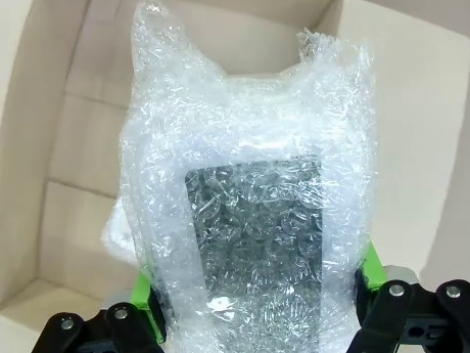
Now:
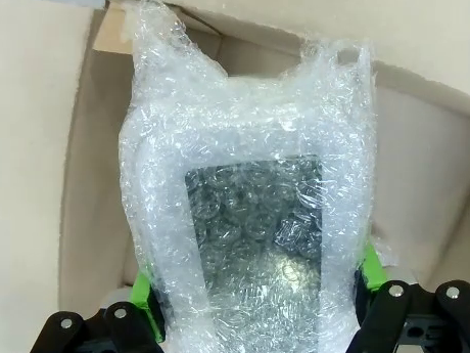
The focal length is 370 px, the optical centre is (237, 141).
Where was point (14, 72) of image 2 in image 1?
out of view
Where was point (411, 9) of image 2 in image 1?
out of view
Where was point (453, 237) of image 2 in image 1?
hidden
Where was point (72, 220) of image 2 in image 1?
[18, 73]
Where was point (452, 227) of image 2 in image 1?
hidden
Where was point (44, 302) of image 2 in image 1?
out of view
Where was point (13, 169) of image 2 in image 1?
out of view
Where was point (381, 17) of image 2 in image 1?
out of view
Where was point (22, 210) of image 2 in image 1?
out of view
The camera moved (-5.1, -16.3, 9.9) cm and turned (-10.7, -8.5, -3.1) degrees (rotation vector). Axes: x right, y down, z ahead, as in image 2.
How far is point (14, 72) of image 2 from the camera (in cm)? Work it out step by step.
Same point in image 1: out of view, so can't triangulate
Depth by eye: about 15.2 cm
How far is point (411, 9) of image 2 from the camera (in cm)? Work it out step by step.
Same point in image 1: out of view, so can't triangulate
Depth by eye: about 12.6 cm
